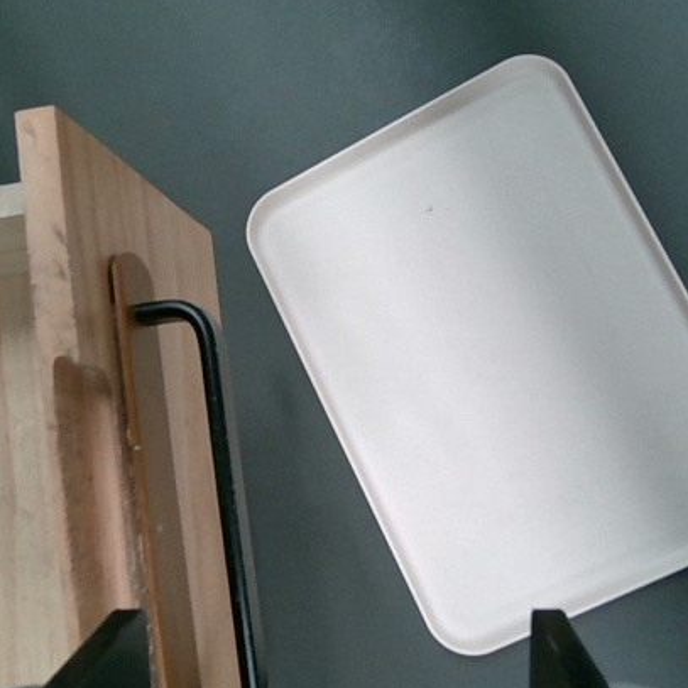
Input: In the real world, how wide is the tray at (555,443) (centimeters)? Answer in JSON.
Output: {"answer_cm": 27.5}
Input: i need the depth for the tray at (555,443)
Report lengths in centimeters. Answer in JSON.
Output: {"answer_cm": 48.0}
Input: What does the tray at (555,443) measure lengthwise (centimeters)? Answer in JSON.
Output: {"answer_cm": 39.3}
